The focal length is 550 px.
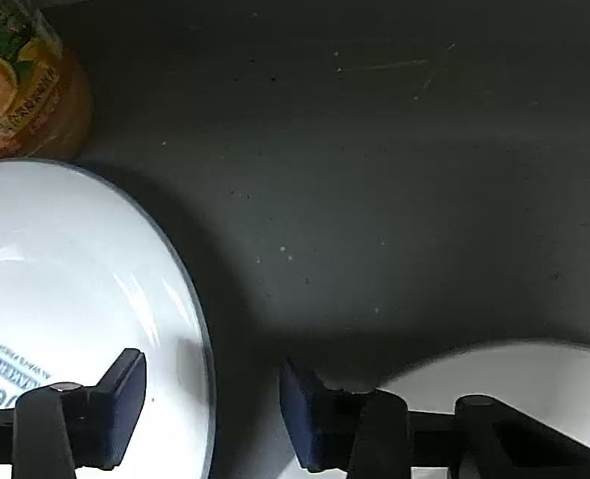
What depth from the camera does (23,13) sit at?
18.5 cm

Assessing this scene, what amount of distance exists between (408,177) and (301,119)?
0.052 metres

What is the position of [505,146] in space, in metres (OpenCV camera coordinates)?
(0.089, -0.038, 0.219)

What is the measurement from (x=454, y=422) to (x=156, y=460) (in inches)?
4.37

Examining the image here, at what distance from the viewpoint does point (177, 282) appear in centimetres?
17.2

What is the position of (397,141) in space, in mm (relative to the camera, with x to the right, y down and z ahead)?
(43, -40, 225)

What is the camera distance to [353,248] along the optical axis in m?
0.210

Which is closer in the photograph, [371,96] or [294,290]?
[294,290]

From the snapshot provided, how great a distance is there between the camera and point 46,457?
2.64 inches

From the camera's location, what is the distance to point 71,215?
19.8 centimetres

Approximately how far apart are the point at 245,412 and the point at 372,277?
68 millimetres

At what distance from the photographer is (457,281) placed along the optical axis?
20.1cm

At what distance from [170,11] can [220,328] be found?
0.145 meters

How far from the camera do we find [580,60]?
231 mm

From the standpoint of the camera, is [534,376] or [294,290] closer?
[534,376]

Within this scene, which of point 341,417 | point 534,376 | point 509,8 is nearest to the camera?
point 341,417

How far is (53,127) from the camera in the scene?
223 millimetres
